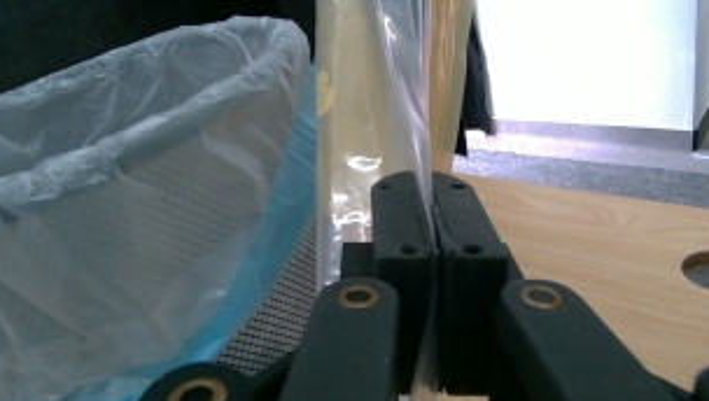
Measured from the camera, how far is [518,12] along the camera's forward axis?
68.34 inches

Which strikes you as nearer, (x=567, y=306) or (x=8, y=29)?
(x=567, y=306)

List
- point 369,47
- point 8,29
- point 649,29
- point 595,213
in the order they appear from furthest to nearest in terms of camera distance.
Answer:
point 649,29, point 8,29, point 595,213, point 369,47

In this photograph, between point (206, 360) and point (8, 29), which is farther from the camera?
point (8, 29)

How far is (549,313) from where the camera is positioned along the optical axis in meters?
0.066

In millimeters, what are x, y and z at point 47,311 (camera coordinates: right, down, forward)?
(-92, 33, 157)

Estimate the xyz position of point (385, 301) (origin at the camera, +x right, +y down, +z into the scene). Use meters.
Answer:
(0.004, 0.014, 0.070)

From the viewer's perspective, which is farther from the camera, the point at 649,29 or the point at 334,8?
the point at 649,29

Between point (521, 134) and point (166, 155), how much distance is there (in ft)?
6.582

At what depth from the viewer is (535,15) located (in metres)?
1.703

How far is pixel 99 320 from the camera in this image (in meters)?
0.165

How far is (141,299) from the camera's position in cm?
16.9

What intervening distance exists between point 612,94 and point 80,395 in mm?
1852

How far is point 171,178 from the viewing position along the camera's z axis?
165 mm

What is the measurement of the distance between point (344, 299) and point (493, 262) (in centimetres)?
2.4

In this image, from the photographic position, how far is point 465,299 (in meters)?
0.079

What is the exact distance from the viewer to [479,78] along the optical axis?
194.4 cm

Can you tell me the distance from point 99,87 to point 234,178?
21.0 centimetres

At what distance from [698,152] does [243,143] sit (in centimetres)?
181.2

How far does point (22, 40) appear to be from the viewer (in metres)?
1.102

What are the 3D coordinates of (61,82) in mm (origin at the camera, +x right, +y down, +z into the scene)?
(-189, -76, 332)

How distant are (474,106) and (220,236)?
1944 millimetres

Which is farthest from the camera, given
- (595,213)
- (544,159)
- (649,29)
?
(544,159)
